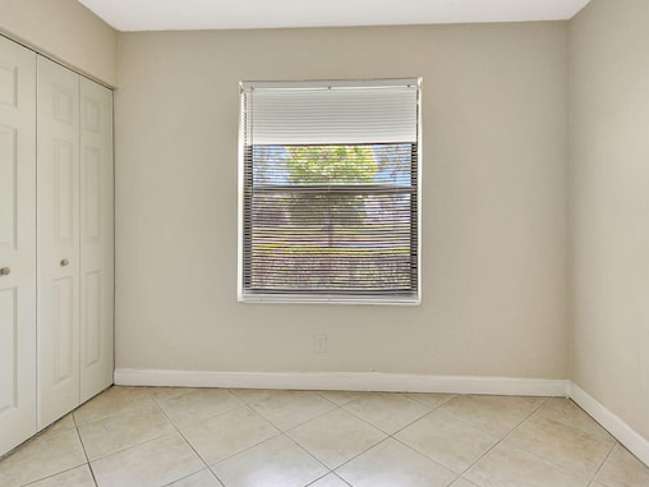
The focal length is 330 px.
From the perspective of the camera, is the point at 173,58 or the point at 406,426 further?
the point at 173,58

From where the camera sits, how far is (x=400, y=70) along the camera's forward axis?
225 centimetres

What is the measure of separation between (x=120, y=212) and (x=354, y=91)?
1852 millimetres

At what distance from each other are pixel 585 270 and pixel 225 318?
7.88 ft

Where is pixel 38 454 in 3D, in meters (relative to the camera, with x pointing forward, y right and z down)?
(1.75, -1.43, 1.07)

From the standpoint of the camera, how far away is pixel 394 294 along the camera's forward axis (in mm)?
2306

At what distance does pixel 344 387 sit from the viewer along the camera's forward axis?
2284mm

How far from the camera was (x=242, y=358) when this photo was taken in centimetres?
238

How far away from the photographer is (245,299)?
237 cm

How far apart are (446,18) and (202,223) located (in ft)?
6.97

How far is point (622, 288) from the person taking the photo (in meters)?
1.67

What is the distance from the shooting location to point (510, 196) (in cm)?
214

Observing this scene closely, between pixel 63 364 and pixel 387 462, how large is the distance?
78.1 inches

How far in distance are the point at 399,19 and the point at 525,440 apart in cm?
263

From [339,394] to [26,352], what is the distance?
5.88ft

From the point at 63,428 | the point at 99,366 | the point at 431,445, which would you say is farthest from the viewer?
the point at 99,366

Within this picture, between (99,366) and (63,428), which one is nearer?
(63,428)

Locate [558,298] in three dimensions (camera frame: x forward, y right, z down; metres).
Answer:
(2.10, 1.58, 0.37)

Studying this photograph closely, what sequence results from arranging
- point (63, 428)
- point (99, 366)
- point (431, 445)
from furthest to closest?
point (99, 366), point (63, 428), point (431, 445)

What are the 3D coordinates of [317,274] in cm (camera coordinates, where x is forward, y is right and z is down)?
(237, -4, 22)

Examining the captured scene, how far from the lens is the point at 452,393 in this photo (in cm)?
219

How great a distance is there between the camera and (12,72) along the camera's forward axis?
1.84 meters

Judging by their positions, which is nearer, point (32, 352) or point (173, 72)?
point (32, 352)
